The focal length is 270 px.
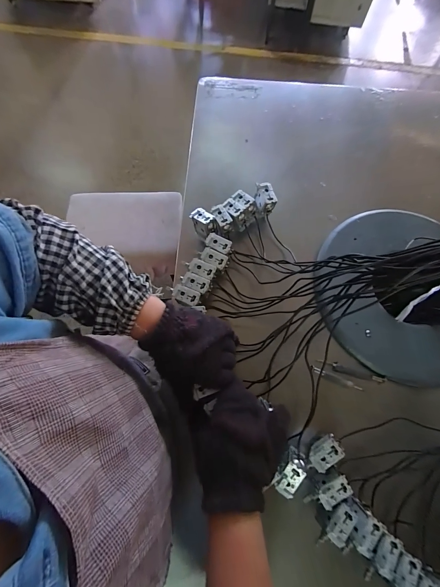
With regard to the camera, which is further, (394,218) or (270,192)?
(394,218)

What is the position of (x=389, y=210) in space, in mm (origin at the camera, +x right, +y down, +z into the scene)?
(319, -157, 500)

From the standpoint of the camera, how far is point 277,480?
314 mm

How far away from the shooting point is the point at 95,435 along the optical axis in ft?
0.707

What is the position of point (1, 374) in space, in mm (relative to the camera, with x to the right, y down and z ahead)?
(-146, 54, 178)

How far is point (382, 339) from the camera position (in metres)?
0.420

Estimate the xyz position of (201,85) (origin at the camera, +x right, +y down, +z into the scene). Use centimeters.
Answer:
(-4.3, -46.9, 60.0)

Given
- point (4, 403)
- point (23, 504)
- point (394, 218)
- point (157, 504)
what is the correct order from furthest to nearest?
point (394, 218) → point (157, 504) → point (4, 403) → point (23, 504)

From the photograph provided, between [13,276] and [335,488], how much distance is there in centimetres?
41.1

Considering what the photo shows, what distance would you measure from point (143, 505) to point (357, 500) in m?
0.272

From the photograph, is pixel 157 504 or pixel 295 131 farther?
pixel 295 131

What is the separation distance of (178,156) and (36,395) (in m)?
1.906

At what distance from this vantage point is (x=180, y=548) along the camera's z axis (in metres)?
0.339

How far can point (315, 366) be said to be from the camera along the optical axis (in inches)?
15.90

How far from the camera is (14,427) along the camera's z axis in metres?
0.168

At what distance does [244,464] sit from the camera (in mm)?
280

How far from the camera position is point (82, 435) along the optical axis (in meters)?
0.207

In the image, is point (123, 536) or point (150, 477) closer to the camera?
point (123, 536)

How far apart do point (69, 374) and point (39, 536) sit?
10.3 centimetres

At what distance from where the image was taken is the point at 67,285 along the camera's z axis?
0.279 m

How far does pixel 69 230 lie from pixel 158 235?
1.608 ft

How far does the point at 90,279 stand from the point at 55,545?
21.8 cm

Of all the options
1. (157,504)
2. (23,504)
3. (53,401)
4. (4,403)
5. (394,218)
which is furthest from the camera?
(394,218)
